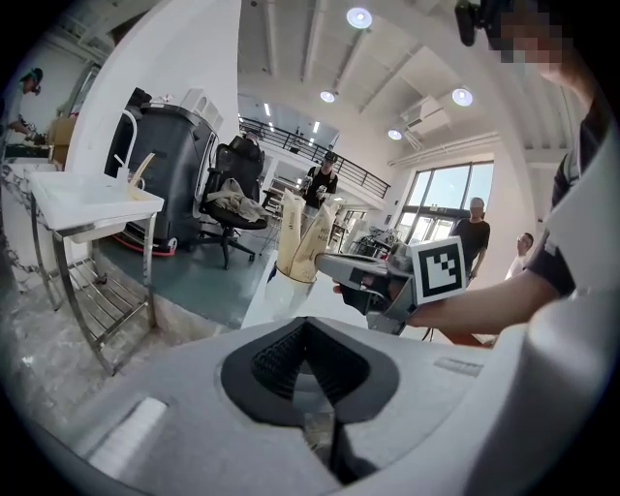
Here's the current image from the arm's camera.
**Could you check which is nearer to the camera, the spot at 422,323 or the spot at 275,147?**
The spot at 422,323

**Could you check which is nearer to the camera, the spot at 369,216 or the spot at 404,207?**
The spot at 404,207

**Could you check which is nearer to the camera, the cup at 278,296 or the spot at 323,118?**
The cup at 278,296

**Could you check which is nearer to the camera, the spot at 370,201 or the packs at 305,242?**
The packs at 305,242

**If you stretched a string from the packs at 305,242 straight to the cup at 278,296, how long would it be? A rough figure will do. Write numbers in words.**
Nine centimetres

